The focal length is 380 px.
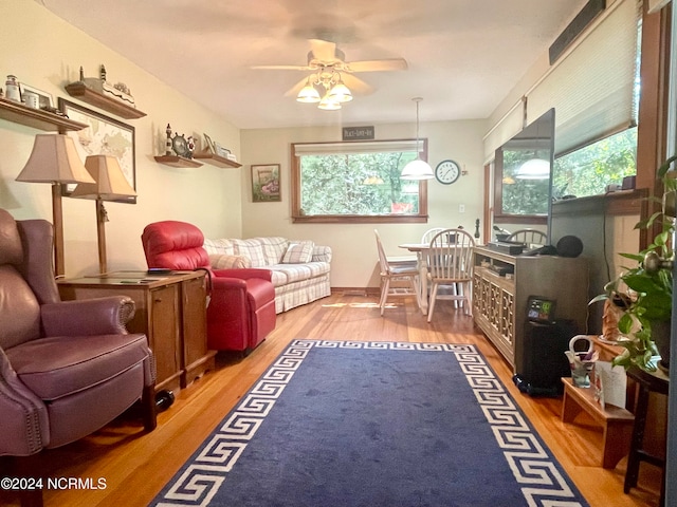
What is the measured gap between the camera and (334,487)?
4.60 feet

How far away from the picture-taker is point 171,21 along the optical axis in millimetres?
2631

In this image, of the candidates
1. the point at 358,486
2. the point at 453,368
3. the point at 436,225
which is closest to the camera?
the point at 358,486

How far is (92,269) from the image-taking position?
2.94 m

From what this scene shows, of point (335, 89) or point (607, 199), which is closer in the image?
point (607, 199)

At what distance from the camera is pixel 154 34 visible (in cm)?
282

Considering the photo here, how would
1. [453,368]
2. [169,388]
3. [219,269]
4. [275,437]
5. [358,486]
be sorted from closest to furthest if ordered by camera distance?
[358,486]
[275,437]
[169,388]
[453,368]
[219,269]

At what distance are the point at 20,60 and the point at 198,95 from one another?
198 centimetres

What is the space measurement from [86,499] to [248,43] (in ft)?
9.72

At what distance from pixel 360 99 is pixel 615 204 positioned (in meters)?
2.91

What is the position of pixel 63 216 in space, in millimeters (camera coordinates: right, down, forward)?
(-1891, -259, 2639)

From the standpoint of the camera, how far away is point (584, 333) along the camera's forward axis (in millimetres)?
2293

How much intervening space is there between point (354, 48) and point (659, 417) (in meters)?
2.97

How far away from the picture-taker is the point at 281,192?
5625 millimetres

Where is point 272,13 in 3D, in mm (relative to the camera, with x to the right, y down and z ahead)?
(-432, -1573, 2504)

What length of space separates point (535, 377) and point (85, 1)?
3544 millimetres

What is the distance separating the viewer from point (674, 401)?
917 millimetres

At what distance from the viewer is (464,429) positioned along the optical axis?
1.80 metres

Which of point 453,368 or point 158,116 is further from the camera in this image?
point 158,116

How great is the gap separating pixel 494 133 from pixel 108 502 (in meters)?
4.88

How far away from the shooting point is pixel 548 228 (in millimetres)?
2439

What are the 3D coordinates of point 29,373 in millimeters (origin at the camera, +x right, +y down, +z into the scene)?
(-1056, 410, 1307)

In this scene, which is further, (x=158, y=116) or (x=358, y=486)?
(x=158, y=116)
